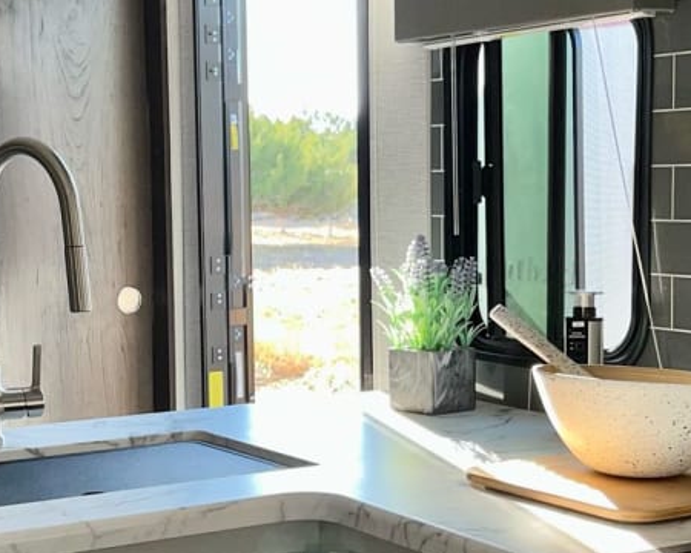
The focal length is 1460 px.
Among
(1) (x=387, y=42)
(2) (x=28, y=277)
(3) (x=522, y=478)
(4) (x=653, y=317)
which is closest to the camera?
(3) (x=522, y=478)

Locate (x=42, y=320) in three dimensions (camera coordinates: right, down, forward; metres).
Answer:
(-0.85, 0.12, 4.04)

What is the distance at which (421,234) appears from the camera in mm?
2904

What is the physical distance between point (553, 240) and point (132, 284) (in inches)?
73.0

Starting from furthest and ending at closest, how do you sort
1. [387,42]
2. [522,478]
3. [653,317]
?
[387,42] → [653,317] → [522,478]

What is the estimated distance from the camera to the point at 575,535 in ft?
5.78

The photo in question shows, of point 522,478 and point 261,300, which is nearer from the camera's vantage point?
point 522,478

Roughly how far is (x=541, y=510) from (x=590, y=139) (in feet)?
2.83

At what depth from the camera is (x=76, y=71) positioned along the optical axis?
408cm

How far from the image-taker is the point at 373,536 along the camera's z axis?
193 cm

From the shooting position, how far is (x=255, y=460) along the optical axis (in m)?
2.31

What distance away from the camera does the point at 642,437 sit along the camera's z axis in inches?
76.2

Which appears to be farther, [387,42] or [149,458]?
[387,42]

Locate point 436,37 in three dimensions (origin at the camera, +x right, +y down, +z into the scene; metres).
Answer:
(0.17, -0.44, 2.71)

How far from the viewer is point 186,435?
2455 millimetres

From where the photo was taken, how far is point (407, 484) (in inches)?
80.4

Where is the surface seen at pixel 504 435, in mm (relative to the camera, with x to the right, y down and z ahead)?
(264, 264, 2418)

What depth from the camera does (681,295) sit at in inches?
92.5

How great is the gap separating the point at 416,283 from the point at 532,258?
0.22m

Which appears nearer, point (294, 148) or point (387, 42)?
point (387, 42)

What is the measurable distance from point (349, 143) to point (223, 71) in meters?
0.42

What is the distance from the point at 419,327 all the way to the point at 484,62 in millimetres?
524

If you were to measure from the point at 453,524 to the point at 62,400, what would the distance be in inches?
97.1
